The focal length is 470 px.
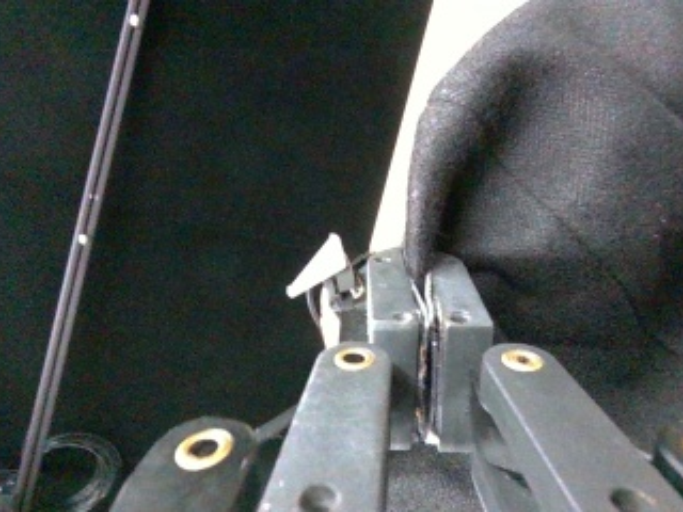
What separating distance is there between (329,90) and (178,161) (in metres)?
0.451

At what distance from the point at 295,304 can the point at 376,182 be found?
17.63 inches

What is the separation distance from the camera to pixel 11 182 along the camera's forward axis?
1.054m

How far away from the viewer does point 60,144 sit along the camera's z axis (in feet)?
3.508

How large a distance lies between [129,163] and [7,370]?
1.876ft

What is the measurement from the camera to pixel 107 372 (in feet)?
4.151

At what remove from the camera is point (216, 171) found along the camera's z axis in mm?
1240

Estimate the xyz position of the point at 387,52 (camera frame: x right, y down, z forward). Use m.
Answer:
(0.135, -0.590, 1.333)

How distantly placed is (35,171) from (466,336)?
122.3cm

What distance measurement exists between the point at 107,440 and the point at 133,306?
0.398m

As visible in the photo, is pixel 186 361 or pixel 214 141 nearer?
pixel 214 141

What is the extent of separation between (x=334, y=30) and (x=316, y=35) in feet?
0.171

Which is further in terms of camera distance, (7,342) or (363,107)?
(363,107)

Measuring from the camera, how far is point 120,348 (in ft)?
4.138

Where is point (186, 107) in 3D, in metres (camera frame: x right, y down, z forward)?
(-0.380, -0.367, 1.170)

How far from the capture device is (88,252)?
1118 millimetres

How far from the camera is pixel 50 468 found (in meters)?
1.254

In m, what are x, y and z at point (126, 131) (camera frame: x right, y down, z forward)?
(-0.506, -0.296, 1.130)

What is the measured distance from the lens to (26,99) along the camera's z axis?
1.027 meters

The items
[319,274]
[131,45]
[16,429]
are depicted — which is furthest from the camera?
[16,429]

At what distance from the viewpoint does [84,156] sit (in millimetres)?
1093

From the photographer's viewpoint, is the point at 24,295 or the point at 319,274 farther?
the point at 24,295

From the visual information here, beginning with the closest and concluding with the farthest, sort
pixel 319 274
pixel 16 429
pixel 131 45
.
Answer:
pixel 319 274, pixel 131 45, pixel 16 429
